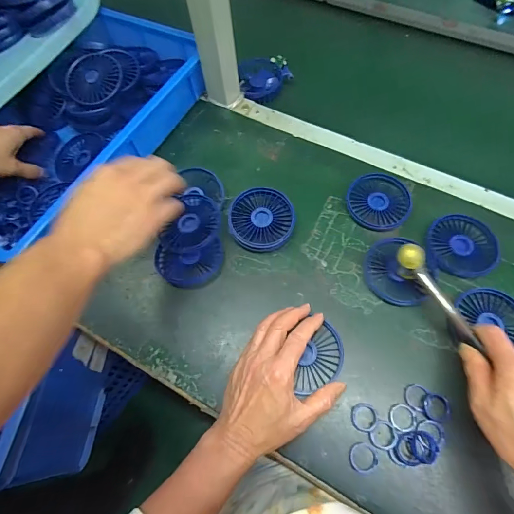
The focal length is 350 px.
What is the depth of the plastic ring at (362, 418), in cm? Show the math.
Endpoints: (364, 403), (364, 432)
Actual size ≈ 3.2 cm
Apparent size = 432 − 403 = 29 px
Depth = focal length × actual size ÷ apparent size = 350 × 3.2 ÷ 29 = 38.6 cm
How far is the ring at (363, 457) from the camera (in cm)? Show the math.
Endpoints: (362, 442), (362, 473)
Actual size ≈ 3.3 cm
Apparent size = 473 − 442 = 31 px
Depth = focal length × actual size ÷ apparent size = 350 × 3.3 ÷ 31 = 37.3 cm
